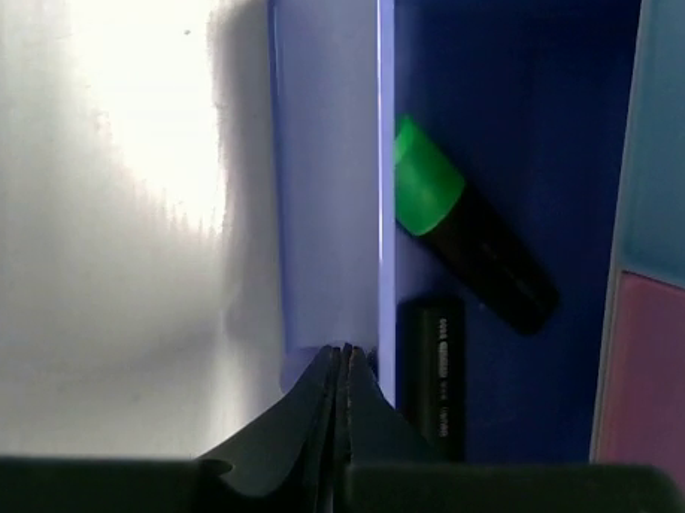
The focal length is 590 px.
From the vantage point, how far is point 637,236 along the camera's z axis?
0.470 feet

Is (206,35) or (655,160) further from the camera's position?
(206,35)

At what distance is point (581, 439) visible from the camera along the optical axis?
0.26m

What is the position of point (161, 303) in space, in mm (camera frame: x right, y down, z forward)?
(-58, 15, 189)

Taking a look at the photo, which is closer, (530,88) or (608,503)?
(608,503)

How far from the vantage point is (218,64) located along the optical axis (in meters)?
0.18

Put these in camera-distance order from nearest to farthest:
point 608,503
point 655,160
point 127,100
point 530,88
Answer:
point 608,503
point 655,160
point 127,100
point 530,88

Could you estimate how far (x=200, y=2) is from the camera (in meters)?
0.17

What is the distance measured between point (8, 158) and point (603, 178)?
210 mm

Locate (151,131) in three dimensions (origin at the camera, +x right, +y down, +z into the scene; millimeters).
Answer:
(-56, -36, 176)

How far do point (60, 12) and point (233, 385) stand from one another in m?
0.12

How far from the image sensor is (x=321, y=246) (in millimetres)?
165

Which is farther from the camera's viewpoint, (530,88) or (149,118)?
(530,88)

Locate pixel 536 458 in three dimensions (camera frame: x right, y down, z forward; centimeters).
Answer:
(8.7, 9.1, 25.4)

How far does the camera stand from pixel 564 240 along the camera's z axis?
23.5cm

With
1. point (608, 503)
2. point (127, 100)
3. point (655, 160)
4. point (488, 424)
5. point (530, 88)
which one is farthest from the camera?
point (488, 424)

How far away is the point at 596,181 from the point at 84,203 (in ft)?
0.62

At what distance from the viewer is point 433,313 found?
20.3 cm

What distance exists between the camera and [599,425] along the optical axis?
166 millimetres

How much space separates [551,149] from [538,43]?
3.9 cm

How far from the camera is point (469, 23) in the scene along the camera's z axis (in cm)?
20.2

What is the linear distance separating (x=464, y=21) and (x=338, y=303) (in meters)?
0.11
